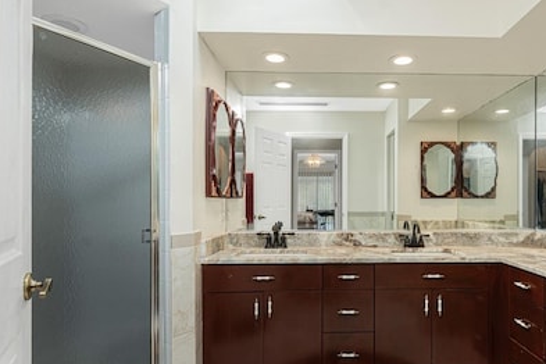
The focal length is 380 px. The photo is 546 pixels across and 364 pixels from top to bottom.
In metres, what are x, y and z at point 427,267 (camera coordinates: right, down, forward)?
(0.96, 0.53, 2.23)

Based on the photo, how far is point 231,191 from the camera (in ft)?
8.97

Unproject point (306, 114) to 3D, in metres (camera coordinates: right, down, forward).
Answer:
(0.29, -0.54, 3.14)

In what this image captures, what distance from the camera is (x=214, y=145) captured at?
2.46 m

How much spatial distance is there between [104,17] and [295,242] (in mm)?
1816

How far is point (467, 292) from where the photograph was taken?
7.16 feet

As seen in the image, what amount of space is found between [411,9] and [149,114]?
5.06ft

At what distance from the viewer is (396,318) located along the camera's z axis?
222cm

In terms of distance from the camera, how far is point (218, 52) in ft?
8.40

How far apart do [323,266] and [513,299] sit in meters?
1.12

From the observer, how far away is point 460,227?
2.94 meters

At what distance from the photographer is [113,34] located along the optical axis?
2420 millimetres

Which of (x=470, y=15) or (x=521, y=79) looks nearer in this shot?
(x=470, y=15)

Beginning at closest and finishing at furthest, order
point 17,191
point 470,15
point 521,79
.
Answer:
point 17,191
point 470,15
point 521,79

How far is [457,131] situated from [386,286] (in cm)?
158

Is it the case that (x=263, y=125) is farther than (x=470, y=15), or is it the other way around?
(x=263, y=125)

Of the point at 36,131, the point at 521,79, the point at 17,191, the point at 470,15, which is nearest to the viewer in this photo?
the point at 17,191

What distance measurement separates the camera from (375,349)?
222 cm

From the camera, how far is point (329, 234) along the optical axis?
2928 millimetres

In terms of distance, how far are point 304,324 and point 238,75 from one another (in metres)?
1.84

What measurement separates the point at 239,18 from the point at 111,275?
152cm

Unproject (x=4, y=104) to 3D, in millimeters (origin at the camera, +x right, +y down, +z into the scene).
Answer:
(-553, -158, 922)

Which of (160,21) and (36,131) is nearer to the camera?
(36,131)
